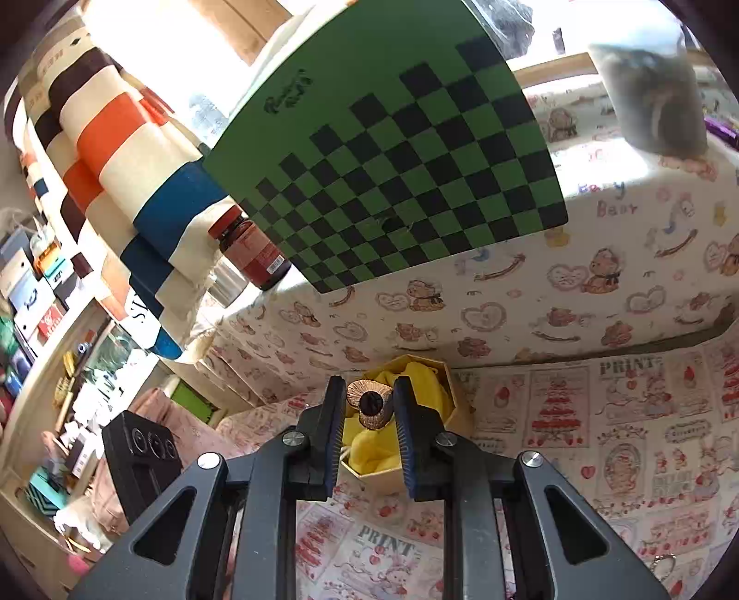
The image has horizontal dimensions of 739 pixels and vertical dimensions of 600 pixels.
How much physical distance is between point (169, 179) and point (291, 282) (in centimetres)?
18.2

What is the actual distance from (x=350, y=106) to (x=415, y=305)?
15.7 cm

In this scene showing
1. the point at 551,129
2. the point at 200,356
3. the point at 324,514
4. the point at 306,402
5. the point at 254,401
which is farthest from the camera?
the point at 254,401

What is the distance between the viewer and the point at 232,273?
0.416 metres

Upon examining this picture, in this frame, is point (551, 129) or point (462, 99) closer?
point (462, 99)

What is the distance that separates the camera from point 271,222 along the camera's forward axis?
0.557 feet

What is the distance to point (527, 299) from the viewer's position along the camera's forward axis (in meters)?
0.177

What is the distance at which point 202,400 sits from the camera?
1207 millimetres

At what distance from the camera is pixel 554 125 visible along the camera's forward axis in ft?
0.524

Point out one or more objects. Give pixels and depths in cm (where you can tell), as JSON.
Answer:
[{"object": "green checkered box", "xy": [397, 176], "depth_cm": 12.1}, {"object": "small ring", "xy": [661, 564]}, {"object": "striped cloth", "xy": [116, 153]}, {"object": "brown pill bottle", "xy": [254, 252], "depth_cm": 29.3}]

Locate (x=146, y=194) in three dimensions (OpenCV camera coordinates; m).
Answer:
(-0.235, -0.124, 0.211)

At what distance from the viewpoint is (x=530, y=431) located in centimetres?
17.9

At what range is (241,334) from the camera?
0.399m

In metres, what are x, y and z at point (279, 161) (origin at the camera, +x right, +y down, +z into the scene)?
(-0.048, -0.081, 0.131)

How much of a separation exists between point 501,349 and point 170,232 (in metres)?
0.356

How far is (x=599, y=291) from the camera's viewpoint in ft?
0.474

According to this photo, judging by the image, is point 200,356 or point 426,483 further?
point 200,356
